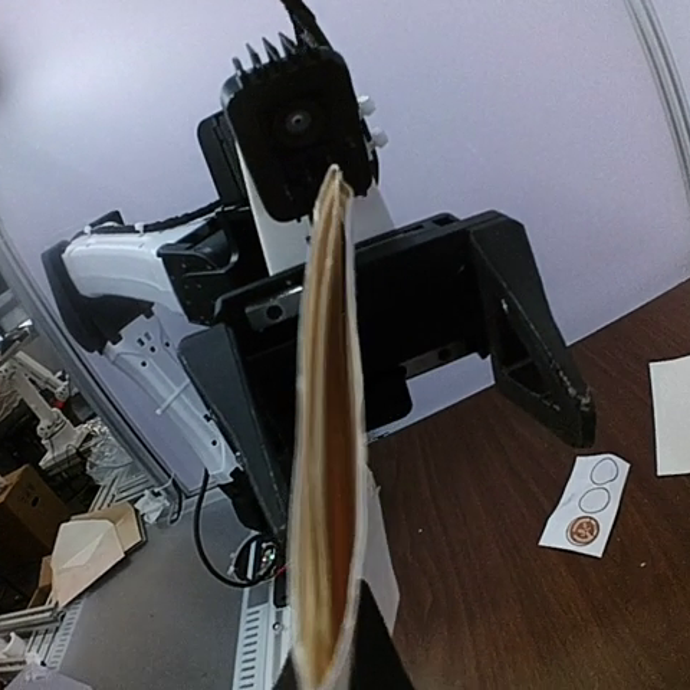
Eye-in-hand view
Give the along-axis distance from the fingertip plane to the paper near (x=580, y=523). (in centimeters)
23.8 centimeters

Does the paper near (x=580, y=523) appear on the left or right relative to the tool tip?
right

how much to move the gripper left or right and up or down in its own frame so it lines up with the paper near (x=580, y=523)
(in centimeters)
right: 23.3 centimeters, then down: 23.3 centimeters

